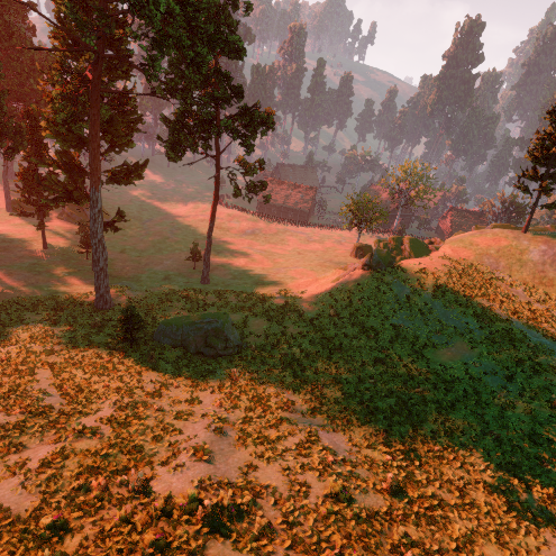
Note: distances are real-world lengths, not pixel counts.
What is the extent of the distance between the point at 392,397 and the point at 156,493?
1421cm

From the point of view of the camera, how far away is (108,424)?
15.4 m

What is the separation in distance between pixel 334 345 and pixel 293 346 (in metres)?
2.95

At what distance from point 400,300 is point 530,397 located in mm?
11489

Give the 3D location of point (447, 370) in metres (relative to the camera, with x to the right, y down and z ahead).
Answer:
(10.72, 5.80, 22.84)

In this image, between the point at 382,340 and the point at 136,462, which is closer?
the point at 136,462

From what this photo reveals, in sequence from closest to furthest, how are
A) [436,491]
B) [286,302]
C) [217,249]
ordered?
[436,491] < [286,302] < [217,249]

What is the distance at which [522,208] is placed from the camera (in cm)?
7676

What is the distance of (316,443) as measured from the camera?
1586 cm

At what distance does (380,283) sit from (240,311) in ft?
42.2

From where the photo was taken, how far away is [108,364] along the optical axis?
871 inches

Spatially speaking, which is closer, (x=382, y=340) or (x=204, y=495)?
(x=204, y=495)

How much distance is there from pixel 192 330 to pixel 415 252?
906 inches

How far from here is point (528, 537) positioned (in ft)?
40.9

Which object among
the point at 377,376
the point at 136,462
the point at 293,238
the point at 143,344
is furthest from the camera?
the point at 293,238

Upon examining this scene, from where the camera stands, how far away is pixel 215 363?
24913mm

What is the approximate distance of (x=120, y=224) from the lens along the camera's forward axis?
60882 mm

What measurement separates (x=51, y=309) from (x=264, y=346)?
751 inches

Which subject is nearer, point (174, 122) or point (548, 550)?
point (548, 550)

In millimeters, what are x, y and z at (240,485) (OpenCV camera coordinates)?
(-1273, 7145, 12603)

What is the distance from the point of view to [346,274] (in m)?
37.3

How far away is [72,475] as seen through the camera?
1202 centimetres

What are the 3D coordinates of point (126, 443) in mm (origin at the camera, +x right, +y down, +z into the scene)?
(-5817, 6328, 14023)
